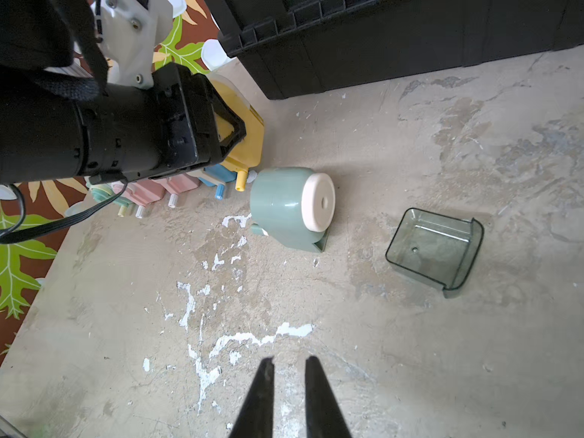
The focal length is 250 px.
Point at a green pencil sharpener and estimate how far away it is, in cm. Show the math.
Position in the image: (286, 208)
Opposite edges: (250, 198), (333, 215)
Size in the image = √((333 - 250)² + (215 - 198)²) = 85 px
Physical size ≈ 7.8 cm
Distance = focal length · physical size / size in the image = 250 · 7.8 / 85 = 22.9 cm
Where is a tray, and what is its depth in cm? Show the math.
Position in the image: (434, 248)
Opposite edges: (421, 276), (449, 216)
Size in the image = √((449 - 421)² + (276 - 216)²) = 66 px
Physical size ≈ 5.6 cm
Distance = focal length · physical size / size in the image = 250 · 5.6 / 66 = 21.2 cm
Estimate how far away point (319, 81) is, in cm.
35.9
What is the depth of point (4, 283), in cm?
57.2
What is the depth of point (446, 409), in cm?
17.8
